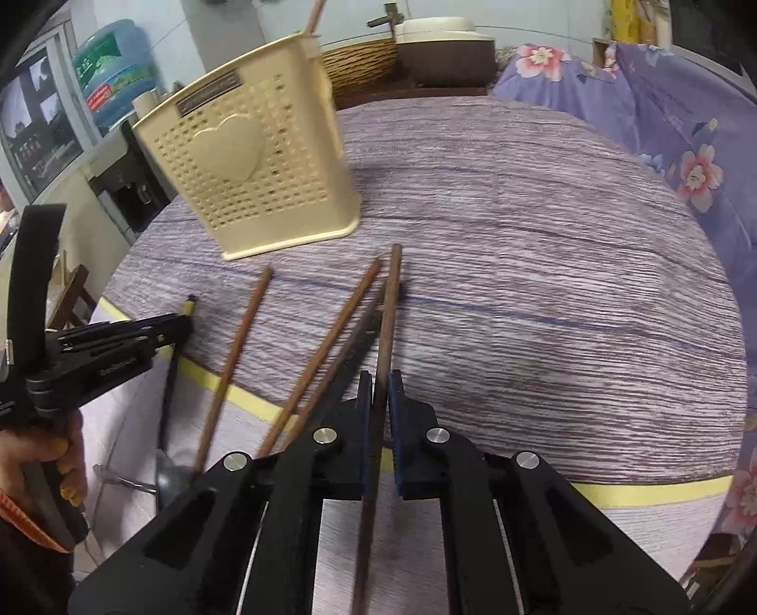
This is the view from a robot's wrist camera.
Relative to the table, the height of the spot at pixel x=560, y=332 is 0 centimeters.
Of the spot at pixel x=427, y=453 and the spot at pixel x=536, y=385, the spot at pixel x=427, y=453 is higher.
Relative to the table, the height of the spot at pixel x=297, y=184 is 5 centimeters.
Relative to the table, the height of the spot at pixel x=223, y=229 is 3 centimeters.
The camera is 14 centimeters above the table.
